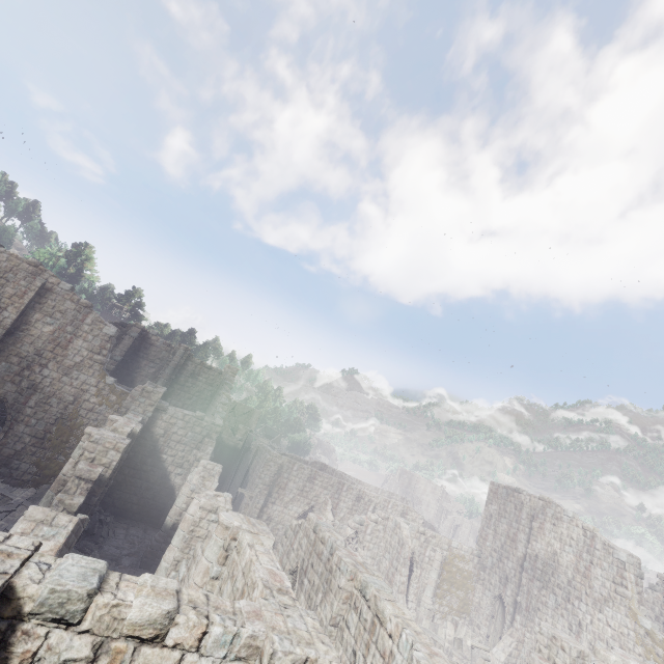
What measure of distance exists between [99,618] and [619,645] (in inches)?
1114

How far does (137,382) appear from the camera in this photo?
30.4 m

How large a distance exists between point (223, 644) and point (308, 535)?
436 inches

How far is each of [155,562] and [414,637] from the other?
14693 mm

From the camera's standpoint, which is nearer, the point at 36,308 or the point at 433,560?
the point at 36,308

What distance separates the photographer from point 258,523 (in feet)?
34.4

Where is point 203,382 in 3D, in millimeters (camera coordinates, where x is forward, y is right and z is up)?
(32656, -12603, -4949)

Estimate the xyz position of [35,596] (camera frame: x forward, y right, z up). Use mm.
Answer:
(4352, -3882, -3461)

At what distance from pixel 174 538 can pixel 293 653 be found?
1095 cm

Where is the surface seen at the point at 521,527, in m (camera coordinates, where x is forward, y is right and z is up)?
(27.17, 15.50, -16.01)

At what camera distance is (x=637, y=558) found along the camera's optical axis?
69.2 feet

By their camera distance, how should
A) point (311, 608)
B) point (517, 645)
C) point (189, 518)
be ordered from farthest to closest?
point (517, 645), point (189, 518), point (311, 608)

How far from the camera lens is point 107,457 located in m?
12.8

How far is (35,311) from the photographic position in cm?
2059

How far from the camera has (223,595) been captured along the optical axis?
27.3ft

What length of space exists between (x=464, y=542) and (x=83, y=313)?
87.0 meters

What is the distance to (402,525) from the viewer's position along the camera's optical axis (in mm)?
25203

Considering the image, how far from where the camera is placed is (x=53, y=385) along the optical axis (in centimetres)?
2050

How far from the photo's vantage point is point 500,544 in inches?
1107

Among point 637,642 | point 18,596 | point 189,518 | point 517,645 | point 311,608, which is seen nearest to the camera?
point 18,596

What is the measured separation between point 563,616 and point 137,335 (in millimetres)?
38554

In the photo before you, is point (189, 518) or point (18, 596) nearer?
point (18, 596)

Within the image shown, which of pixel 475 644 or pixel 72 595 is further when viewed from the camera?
pixel 475 644
